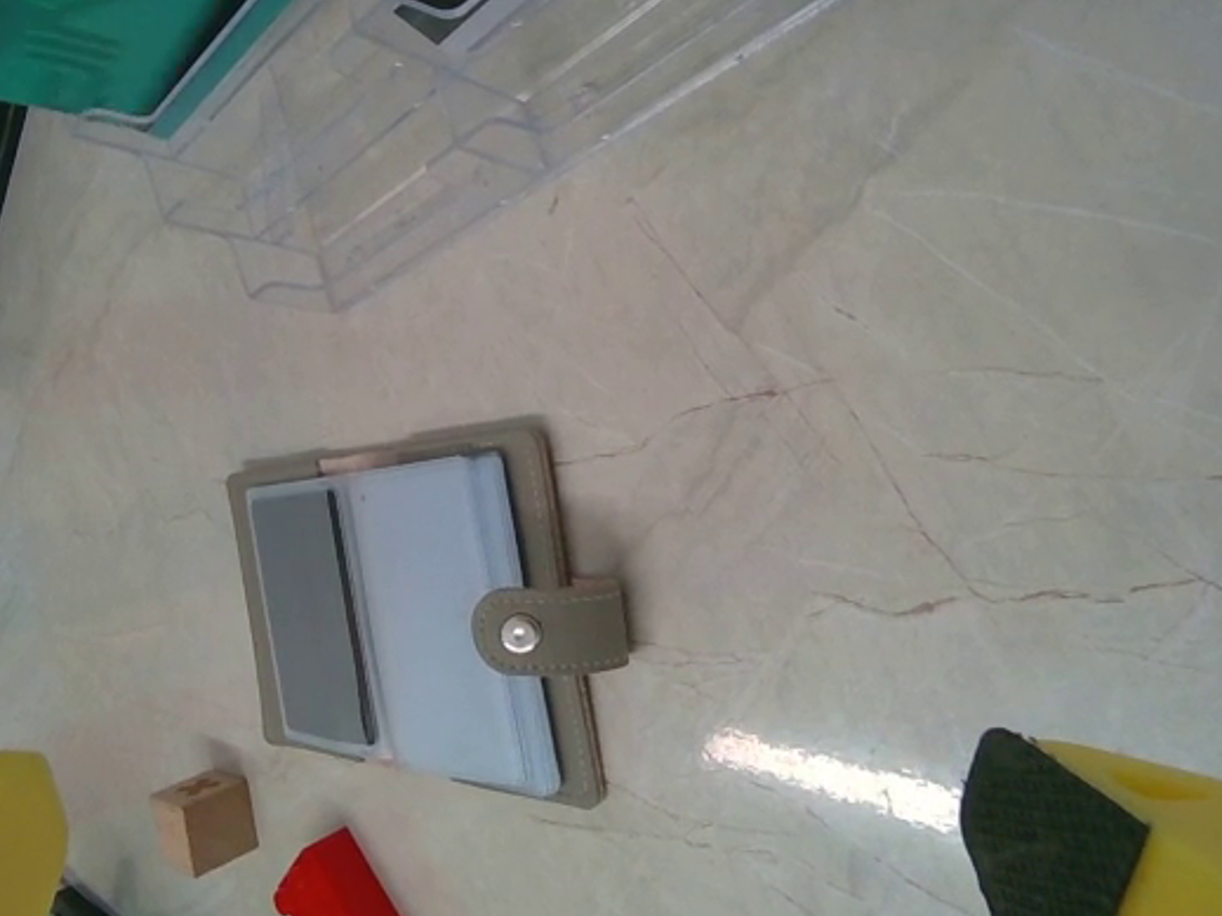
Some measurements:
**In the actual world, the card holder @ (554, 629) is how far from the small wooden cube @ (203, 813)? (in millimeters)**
222mm

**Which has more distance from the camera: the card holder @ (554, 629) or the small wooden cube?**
The small wooden cube

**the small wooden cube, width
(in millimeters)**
38mm

